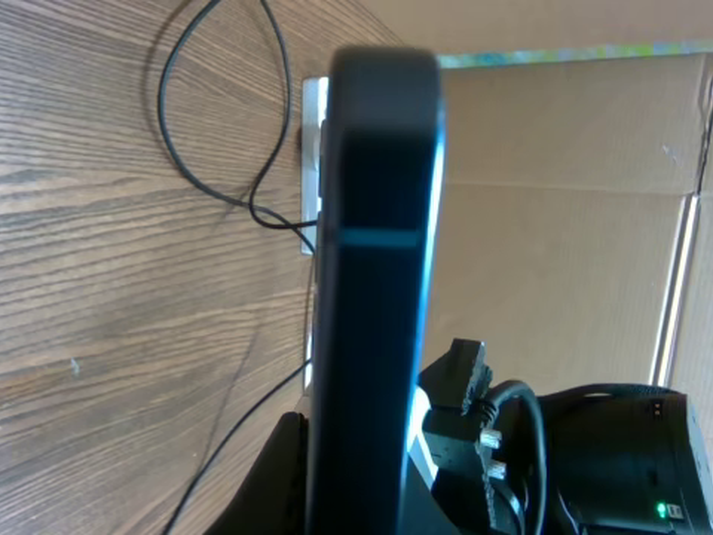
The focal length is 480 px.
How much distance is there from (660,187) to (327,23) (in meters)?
0.61

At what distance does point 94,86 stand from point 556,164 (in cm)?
77.7

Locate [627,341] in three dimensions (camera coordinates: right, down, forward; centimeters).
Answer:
(46.3, 12.6, 85.8)

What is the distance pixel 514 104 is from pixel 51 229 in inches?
32.27

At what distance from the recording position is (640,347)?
850 millimetres

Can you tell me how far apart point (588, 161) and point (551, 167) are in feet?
0.19

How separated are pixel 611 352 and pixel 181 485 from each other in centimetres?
74.3

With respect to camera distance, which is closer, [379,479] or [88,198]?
[379,479]

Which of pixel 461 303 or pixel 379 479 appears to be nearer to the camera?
pixel 379 479

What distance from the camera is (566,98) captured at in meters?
0.87

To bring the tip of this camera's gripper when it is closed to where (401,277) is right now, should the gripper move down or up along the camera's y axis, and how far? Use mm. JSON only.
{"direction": "up", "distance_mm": 33}

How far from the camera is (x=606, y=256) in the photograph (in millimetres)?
861

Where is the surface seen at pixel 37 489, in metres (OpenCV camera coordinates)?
(-0.221, 0.154, 0.317)

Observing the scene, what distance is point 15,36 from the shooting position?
0.892ft

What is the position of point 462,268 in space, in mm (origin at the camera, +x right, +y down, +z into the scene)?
(205, 2, 963)

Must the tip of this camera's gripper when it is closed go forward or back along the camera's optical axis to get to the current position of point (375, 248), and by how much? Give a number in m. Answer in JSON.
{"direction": "back", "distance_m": 0.045}

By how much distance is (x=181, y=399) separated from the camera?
43.4 cm

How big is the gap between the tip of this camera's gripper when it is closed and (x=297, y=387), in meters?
0.55

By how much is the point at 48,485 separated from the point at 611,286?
85.7 cm

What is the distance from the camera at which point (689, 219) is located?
81.0 cm

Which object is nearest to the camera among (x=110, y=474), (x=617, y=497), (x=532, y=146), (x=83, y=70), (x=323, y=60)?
(x=617, y=497)

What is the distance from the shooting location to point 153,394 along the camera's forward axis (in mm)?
404

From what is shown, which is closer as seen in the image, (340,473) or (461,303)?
(340,473)

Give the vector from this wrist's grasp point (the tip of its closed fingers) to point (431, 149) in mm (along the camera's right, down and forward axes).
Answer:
(15, -46, -46)

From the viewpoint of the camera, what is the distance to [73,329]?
328 millimetres

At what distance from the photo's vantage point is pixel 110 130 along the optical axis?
336 millimetres

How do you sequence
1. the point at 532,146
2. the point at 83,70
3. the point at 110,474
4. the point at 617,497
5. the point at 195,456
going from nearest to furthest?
the point at 617,497 < the point at 83,70 < the point at 110,474 < the point at 195,456 < the point at 532,146
